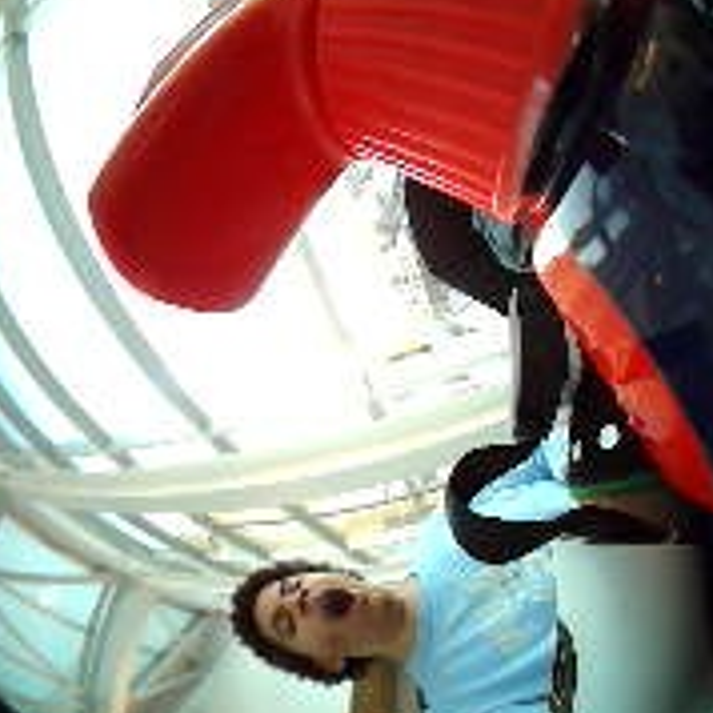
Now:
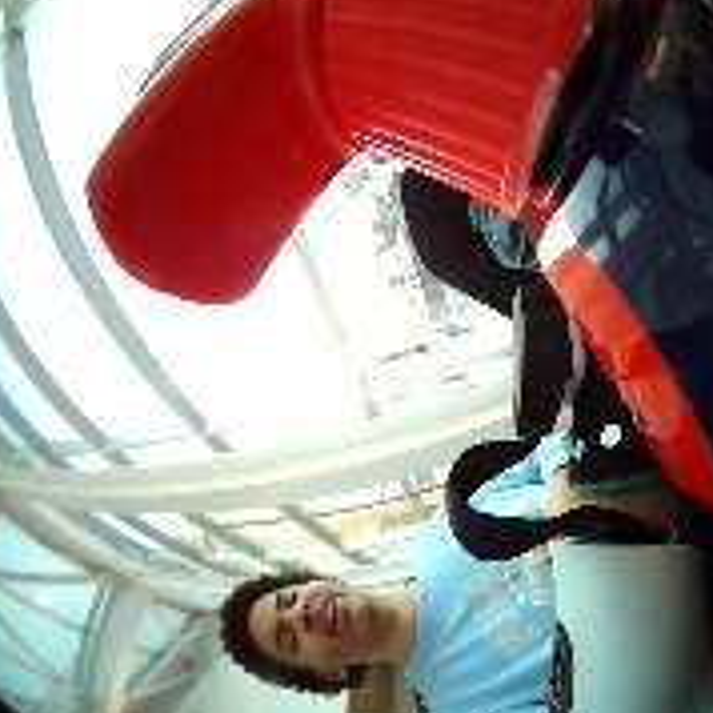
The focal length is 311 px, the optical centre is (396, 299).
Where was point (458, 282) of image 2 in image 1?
[458, 282]
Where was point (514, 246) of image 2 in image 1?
[516, 247]
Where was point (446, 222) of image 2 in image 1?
[448, 223]
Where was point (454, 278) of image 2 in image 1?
[454, 278]
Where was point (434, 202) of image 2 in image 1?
[436, 203]
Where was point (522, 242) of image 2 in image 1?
[524, 243]
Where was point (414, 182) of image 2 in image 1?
[414, 185]
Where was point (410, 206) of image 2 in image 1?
[413, 206]
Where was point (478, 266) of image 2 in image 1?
[479, 266]
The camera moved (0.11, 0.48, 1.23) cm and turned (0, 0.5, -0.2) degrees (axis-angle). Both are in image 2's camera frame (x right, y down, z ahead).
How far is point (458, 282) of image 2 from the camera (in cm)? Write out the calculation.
Match in image 1: (458, 282)
Lens distortion: small
Without the rotation = (458, 282) rotated by (0, -0.5, 0.2) degrees = (455, 282)
Parallax in x = 455 - 458 = -3 px, too small to triangulate
Depth ~ 82.1 cm
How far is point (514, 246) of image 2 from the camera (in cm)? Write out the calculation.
Match in image 1: (516, 247)
Lens distortion: small
Without the rotation = (516, 247) rotated by (0, -0.5, 0.2) degrees = (513, 248)
Parallax in y = 248 - 246 = 2 px, too small to triangulate
Depth ~ 70.8 cm
